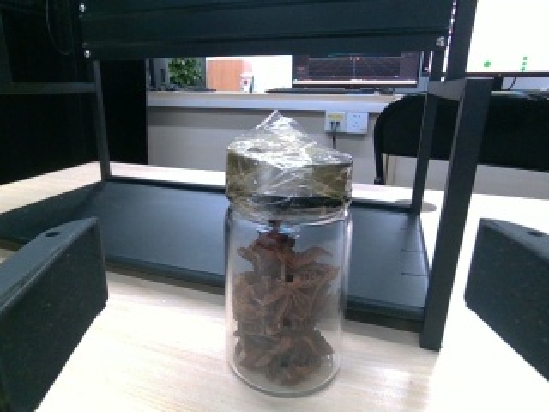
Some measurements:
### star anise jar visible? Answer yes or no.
yes

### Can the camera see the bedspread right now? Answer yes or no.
no

